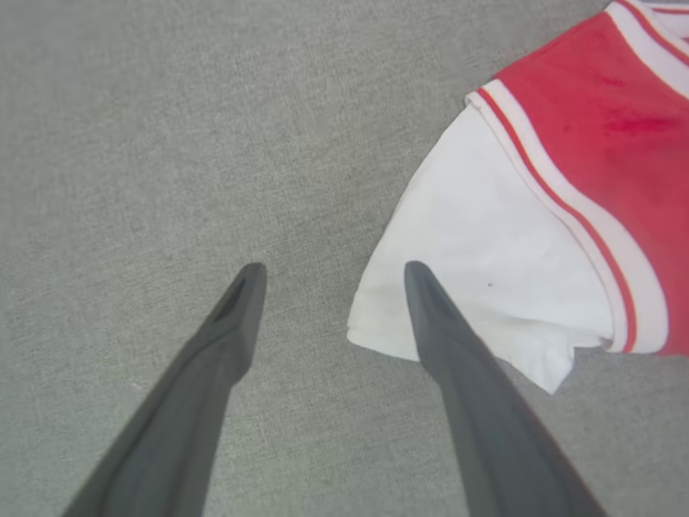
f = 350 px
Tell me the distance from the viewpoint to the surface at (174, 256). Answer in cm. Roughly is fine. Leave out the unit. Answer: 18
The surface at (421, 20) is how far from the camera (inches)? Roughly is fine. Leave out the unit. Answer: 7
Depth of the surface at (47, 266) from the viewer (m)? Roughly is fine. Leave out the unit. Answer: 0.19
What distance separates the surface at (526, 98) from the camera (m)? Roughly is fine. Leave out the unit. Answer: 0.17
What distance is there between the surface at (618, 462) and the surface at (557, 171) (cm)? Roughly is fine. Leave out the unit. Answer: 15
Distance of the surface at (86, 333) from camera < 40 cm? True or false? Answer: True
